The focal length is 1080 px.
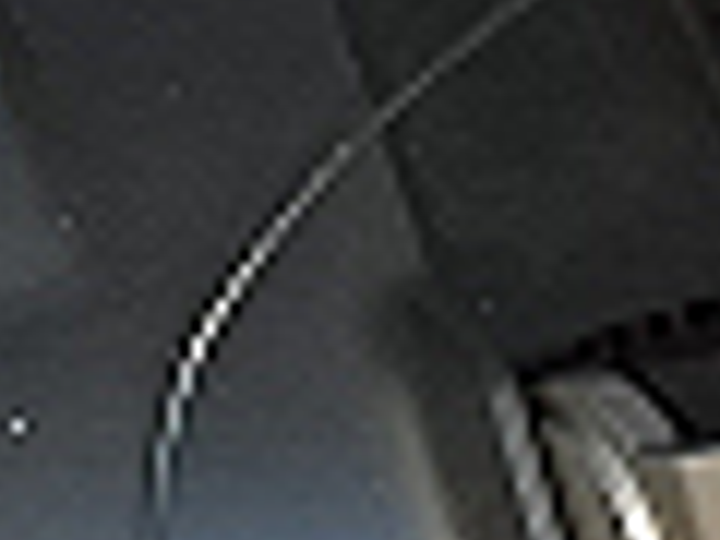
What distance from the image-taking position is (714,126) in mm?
521

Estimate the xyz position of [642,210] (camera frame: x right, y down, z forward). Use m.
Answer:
(0.130, -0.027, 0.497)

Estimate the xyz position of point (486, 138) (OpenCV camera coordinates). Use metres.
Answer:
(0.057, -0.059, 0.496)

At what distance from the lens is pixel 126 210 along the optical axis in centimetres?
41.8

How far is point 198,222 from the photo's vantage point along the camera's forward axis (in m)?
0.423

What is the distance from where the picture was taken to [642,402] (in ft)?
1.161

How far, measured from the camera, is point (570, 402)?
369 mm

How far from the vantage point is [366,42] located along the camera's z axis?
50.3 centimetres

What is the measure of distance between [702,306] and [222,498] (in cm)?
23.5

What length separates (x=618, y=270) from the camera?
0.483 m

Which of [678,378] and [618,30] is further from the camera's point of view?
[618,30]

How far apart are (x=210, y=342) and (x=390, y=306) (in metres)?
0.072

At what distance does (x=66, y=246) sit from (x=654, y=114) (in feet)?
0.918

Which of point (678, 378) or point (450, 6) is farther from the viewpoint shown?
point (450, 6)

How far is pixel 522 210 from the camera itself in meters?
0.485

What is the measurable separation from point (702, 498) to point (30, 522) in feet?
0.751

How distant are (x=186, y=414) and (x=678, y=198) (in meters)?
0.252

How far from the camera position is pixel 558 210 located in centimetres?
48.8

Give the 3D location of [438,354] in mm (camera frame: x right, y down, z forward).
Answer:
(30, 33, 412)
